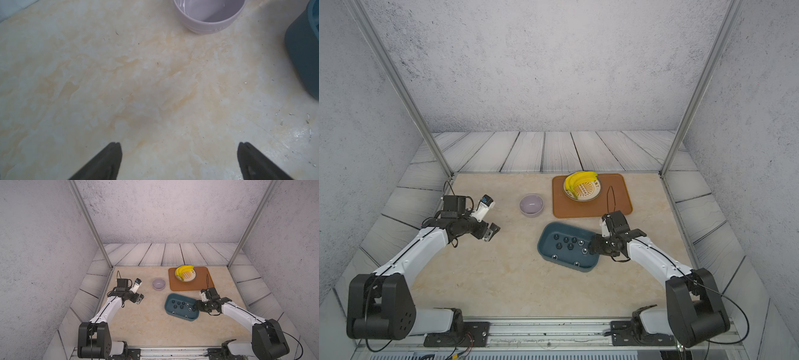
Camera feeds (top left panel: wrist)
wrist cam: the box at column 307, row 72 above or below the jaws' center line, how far 0.004 m up
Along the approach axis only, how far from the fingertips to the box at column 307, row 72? 0.111 m
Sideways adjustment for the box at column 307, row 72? 0.201 m to the right
